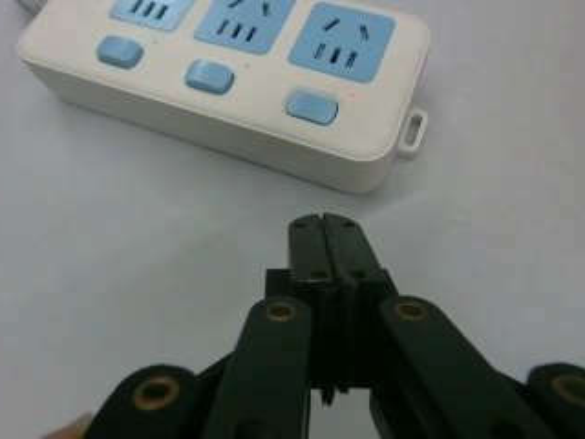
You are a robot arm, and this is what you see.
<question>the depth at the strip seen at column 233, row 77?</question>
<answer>Approximately 5.9in</answer>
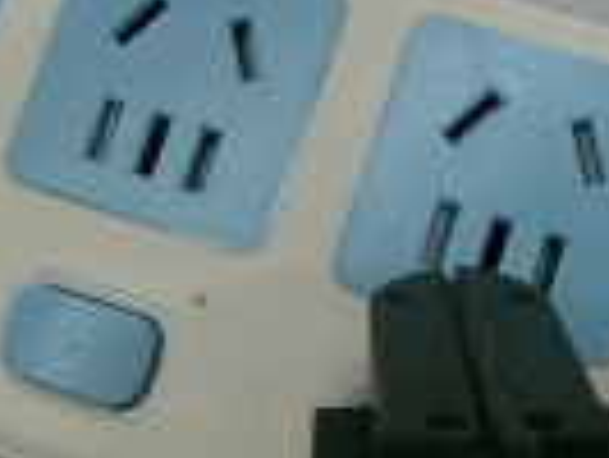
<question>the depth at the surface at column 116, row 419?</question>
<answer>Approximately 4.6in</answer>
